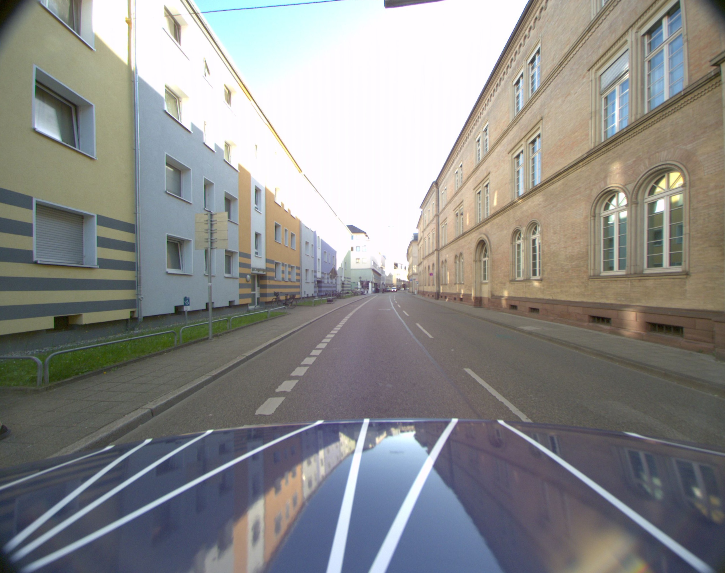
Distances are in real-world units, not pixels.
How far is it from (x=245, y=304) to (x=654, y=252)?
1623 centimetres

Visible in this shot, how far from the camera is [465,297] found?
2139 centimetres

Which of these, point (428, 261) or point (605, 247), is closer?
point (605, 247)

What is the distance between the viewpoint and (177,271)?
402 inches

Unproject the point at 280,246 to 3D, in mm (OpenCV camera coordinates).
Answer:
(-5992, -2969, 19371)

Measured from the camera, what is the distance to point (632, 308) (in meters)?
7.14

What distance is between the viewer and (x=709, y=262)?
5.41 meters

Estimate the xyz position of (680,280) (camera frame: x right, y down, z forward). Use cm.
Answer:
(741, -13, 592)

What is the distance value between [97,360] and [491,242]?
18.0m

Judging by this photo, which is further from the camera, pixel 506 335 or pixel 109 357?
pixel 506 335

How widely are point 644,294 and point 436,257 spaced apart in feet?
80.3

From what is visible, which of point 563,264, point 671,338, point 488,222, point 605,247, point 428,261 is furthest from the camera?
point 428,261

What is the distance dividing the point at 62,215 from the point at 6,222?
1065 mm

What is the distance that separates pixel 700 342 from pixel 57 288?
14.3 meters

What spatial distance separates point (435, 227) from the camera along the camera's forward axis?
31.5 metres

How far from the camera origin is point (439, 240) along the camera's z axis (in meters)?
30.8

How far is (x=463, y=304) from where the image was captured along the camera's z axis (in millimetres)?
21740

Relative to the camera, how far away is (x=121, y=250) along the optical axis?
753cm

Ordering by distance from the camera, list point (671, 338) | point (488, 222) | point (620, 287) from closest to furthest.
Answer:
1. point (671, 338)
2. point (620, 287)
3. point (488, 222)

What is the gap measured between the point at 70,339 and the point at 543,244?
15.9 meters

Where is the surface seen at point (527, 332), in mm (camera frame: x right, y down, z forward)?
(6007, 1657, 9302)

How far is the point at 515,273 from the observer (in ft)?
45.1
